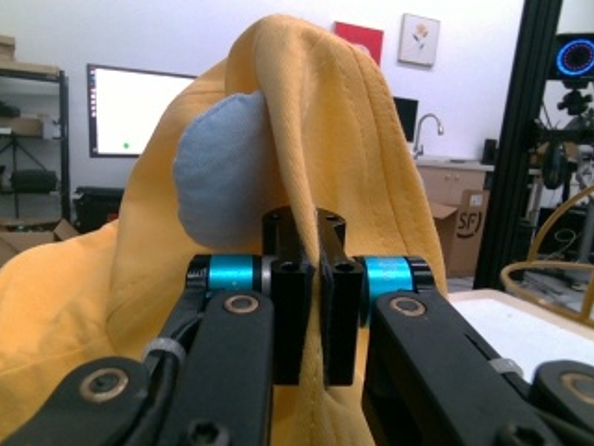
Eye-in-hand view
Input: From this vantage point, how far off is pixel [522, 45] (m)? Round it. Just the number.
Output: 1.4
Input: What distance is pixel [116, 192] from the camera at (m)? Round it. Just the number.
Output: 2.7
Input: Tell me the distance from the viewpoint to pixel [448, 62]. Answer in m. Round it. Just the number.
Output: 3.9
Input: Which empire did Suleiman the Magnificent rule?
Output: He ruled the Ottoman Empire.
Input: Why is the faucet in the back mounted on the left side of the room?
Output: It's on the right side, not the left.
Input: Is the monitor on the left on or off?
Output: It's on, showing a mostly white screen.
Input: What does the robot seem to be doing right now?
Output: It seems to be picking up or handling a piece of cloth, possibly a garment to be folded or moved.
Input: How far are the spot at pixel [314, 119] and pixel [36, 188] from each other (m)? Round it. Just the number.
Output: 3.1
